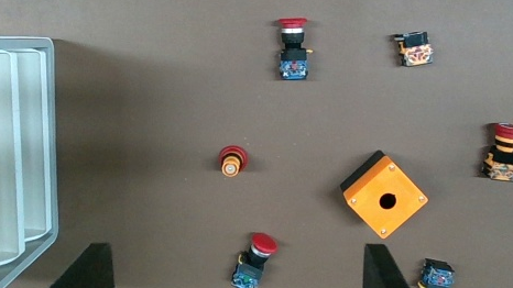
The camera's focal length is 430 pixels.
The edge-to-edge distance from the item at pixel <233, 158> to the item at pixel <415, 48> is 24 cm.
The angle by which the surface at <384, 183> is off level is 3°.
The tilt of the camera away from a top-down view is 14°.
